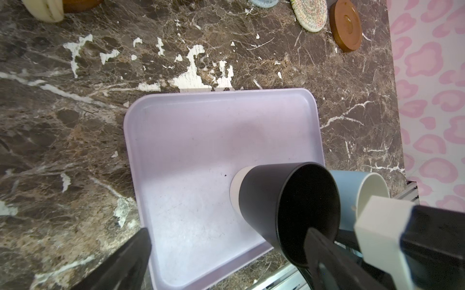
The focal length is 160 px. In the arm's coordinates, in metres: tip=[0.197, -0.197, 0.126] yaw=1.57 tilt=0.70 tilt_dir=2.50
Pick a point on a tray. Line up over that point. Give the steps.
Tray: at (194, 136)
Spot straight below the gripper: (181, 197)
Error right in the image ≈ 0.015 m
Error up in the image ≈ 0.071 m
Image right, in the arm's axes = (cos(yaw), sin(yaw)) = (cos(1.57), sin(1.57)) = (0.001, 1.000)
Image up, in the arm's axes = (-sin(yaw), cos(yaw)) = (-1.000, 0.001)
Move = error right * image right + error up * image up = 0.015 * (0.001, 1.000) + 0.071 * (-1.000, 0.001) = (-0.071, 0.015) m
New position = tip + move = (0.197, -0.197) + (-0.071, 0.015) = (0.126, -0.182) m
Length of the move = sqrt((-0.071)^2 + 0.015^2) = 0.073 m
Lined up before moving (within 0.02 m)? 0.073 >= 0.02, so no
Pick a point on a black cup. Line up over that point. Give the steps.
Black cup: at (273, 190)
Spot straight below the gripper: (181, 197)
Error right in the image ≈ 0.059 m
Error up in the image ≈ 0.017 m
Image right, in the arm's axes = (cos(yaw), sin(yaw)) = (cos(1.57), sin(1.57)) = (0.001, 1.000)
Image up, in the arm's axes = (-sin(yaw), cos(yaw)) = (-1.000, 0.001)
Move = error right * image right + error up * image up = 0.059 * (0.001, 1.000) + 0.017 * (-1.000, 0.001) = (-0.017, 0.059) m
New position = tip + move = (0.197, -0.197) + (-0.017, 0.059) = (0.180, -0.138) m
Length of the move = sqrt((-0.017)^2 + 0.059^2) = 0.061 m
Lined up before moving (within 0.02 m)? 0.061 >= 0.02, so no
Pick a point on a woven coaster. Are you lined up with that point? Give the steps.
Woven coaster: at (310, 10)
Spot straight below the gripper: (181, 197)
Error right in the image ≈ 0.240 m
Error up in the image ≈ 0.313 m
Image right, in the arm's axes = (cos(yaw), sin(yaw)) = (cos(1.57), sin(1.57)) = (0.001, 1.000)
Image up, in the arm's axes = (-sin(yaw), cos(yaw)) = (-1.000, 0.001)
Move = error right * image right + error up * image up = 0.240 * (0.001, 1.000) + 0.313 * (-1.000, 0.001) = (-0.313, 0.240) m
New position = tip + move = (0.197, -0.197) + (-0.313, 0.240) = (-0.116, 0.043) m
Length of the move = sqrt((-0.313)^2 + 0.240^2) = 0.394 m
Lined up (within 0.02 m)? 0.394 >= 0.02, so no
